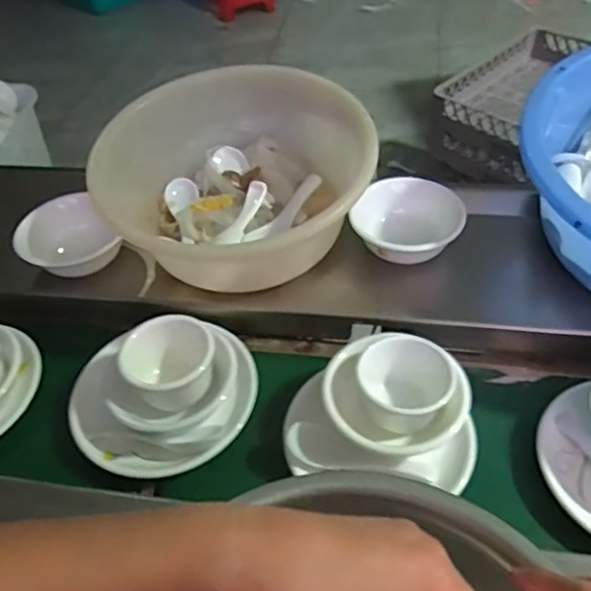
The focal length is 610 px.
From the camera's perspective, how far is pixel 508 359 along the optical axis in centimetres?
57.7

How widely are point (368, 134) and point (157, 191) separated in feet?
0.79

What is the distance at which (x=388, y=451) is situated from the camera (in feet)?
1.59

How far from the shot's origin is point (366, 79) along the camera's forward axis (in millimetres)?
2497

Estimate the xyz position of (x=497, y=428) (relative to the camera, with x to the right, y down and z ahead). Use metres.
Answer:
(0.166, 0.110, 0.502)

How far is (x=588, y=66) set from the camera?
58.5 centimetres

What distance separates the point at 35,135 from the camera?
194.0cm

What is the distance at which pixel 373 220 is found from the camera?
0.63 metres

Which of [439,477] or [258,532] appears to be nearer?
[258,532]

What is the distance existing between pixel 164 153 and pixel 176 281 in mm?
153

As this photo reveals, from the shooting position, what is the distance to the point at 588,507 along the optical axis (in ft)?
1.51

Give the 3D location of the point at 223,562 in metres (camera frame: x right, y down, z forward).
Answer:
(-0.028, 0.105, 0.239)

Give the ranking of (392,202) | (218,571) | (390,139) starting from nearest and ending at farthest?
1. (218,571)
2. (392,202)
3. (390,139)

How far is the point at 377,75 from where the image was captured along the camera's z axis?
2.50 metres

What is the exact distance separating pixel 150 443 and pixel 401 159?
2041mm

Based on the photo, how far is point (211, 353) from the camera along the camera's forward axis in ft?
1.67

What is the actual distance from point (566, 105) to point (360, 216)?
0.736 ft

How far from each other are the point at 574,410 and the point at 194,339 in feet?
1.08

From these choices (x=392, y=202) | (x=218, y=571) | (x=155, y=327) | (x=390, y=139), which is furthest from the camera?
(x=390, y=139)

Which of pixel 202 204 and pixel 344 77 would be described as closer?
pixel 202 204

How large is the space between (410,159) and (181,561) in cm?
228.2

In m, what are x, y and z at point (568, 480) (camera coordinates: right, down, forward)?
(0.212, 0.144, 0.473)

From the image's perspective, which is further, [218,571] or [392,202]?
[392,202]
